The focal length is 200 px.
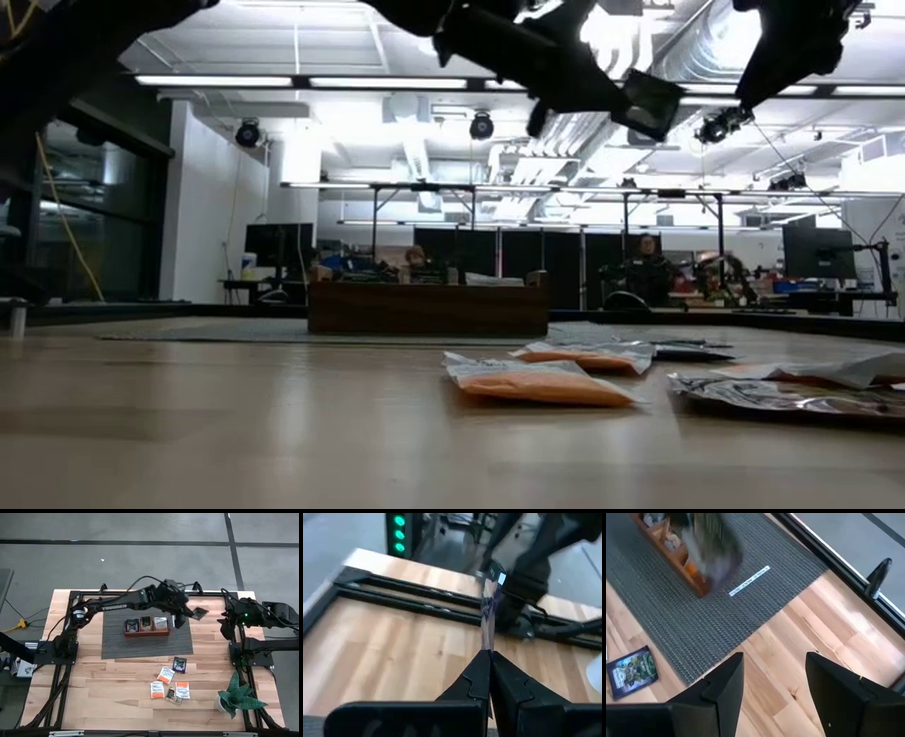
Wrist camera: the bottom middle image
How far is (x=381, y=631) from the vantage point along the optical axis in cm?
40.2

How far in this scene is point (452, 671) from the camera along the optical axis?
372 mm

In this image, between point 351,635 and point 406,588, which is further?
point 406,588

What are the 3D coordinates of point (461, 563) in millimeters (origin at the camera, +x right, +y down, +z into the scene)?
(90, -586, 1916)

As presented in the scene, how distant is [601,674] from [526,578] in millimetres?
252

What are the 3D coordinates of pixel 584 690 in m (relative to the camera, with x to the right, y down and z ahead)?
(0.275, 0.136, 0.389)

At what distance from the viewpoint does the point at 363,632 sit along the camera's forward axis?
15.54 inches

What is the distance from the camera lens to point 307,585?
1.57m

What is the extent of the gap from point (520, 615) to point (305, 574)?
1777mm

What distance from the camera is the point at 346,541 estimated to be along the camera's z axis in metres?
2.02

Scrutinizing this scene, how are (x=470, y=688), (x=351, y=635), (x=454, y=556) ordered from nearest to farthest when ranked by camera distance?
(x=470, y=688) < (x=351, y=635) < (x=454, y=556)

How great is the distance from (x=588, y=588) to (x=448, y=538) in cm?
167.0

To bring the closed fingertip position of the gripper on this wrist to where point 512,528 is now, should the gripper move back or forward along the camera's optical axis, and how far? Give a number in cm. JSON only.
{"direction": "forward", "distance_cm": 8.5}

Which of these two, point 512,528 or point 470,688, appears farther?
point 512,528

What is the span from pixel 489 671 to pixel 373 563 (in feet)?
1.69

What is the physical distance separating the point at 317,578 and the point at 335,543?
508 millimetres

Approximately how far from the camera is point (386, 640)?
0.39 m

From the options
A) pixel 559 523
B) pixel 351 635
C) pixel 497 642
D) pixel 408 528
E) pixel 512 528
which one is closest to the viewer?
pixel 559 523

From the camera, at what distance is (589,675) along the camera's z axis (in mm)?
406

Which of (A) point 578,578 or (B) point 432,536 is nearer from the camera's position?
(B) point 432,536

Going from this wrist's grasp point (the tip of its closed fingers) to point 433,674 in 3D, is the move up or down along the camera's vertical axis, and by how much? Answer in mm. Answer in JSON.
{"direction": "down", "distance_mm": 68}

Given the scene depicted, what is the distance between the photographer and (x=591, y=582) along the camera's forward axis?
227.4cm

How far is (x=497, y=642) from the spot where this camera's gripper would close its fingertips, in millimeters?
335

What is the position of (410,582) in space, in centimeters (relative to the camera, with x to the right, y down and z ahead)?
(-9.6, -9.9, 48.1)

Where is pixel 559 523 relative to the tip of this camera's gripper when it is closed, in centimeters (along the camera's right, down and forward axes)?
(6.6, -10.3, 4.9)

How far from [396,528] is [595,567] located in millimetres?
2535

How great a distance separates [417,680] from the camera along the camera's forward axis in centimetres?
35.0
